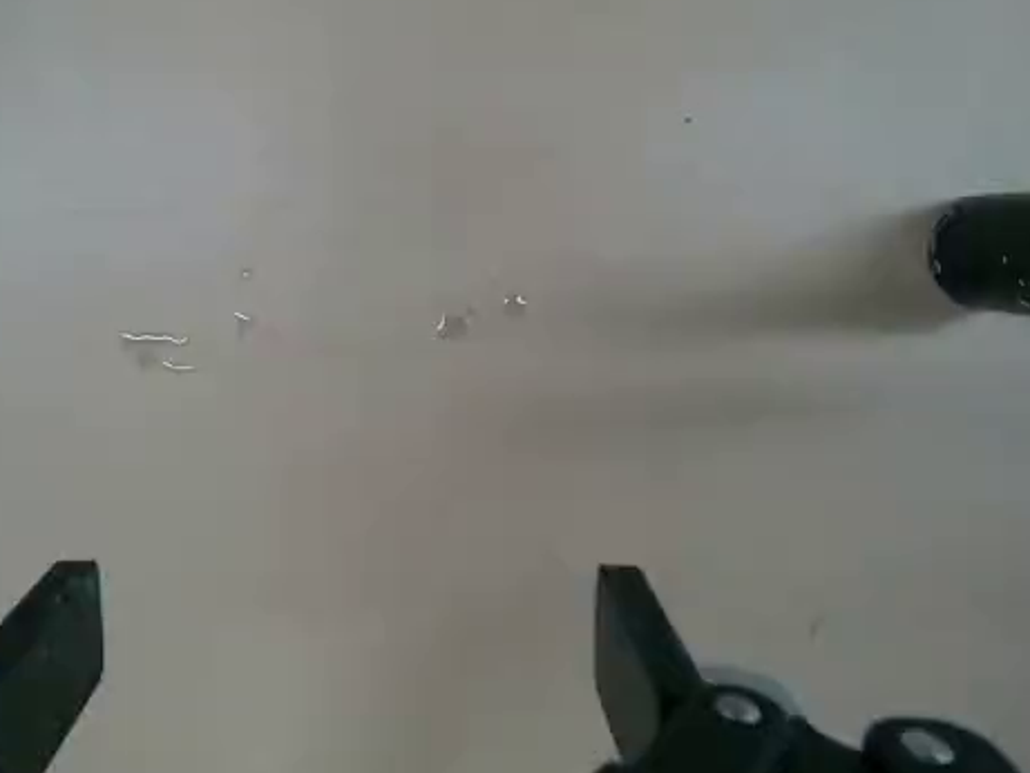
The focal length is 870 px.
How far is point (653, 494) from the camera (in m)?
0.655
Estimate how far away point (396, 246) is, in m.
0.635
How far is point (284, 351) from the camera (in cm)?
64.0
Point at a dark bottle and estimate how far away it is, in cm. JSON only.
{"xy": [1028, 253], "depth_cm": 54.3}
